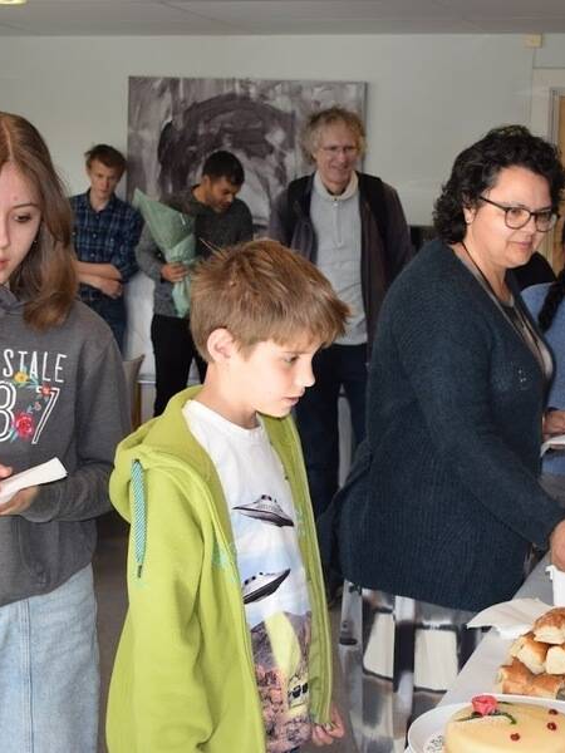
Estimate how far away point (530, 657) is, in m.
1.714
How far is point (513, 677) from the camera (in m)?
1.681
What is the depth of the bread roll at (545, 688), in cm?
165.8
